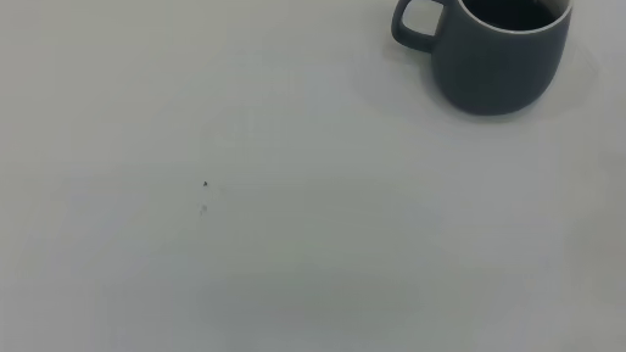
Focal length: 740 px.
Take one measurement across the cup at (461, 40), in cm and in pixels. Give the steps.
True span ≈ 12.7 cm
Endpoints: (397, 40), (564, 40)
Apparent span = 564 − 397 = 167 px
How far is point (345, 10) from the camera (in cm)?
62.3
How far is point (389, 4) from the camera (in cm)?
62.5
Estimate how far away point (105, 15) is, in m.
0.622
